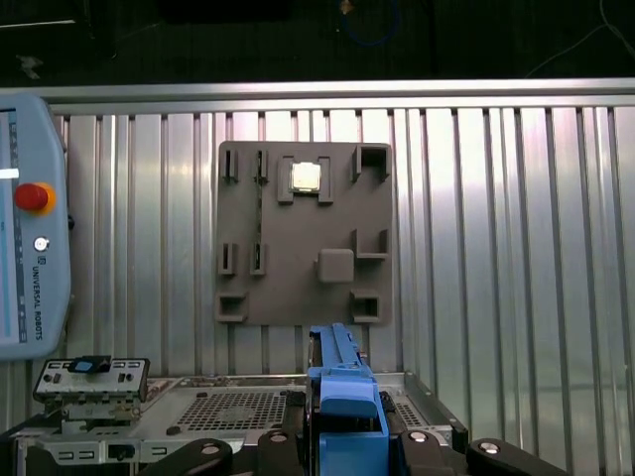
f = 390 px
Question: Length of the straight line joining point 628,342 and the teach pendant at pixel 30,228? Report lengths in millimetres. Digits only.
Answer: 705

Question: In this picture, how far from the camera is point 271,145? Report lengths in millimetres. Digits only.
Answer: 465

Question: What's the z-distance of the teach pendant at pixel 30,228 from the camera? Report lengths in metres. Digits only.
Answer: 0.423

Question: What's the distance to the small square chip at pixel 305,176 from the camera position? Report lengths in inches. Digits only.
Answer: 17.8

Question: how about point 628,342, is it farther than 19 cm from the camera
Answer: yes

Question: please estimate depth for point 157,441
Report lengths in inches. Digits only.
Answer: 11.3

